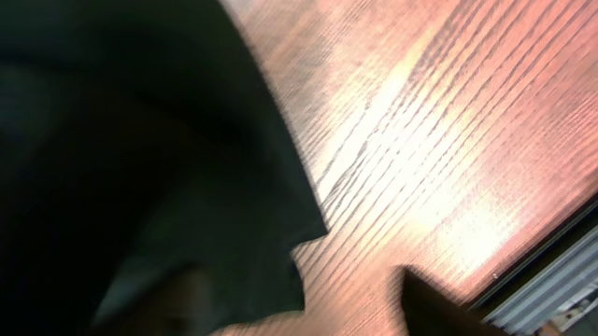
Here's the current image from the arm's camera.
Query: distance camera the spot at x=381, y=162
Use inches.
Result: Depth: 7.4 in.
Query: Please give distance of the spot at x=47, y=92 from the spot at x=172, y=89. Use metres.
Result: 0.052 m or so.
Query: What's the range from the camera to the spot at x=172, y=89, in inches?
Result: Depth: 5.5 in.
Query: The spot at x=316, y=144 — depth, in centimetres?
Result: The spot at x=316, y=144 sits about 17.4 cm away.
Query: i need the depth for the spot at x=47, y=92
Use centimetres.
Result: Depth: 13.1 cm.
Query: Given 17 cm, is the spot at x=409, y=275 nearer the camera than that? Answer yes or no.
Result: Yes
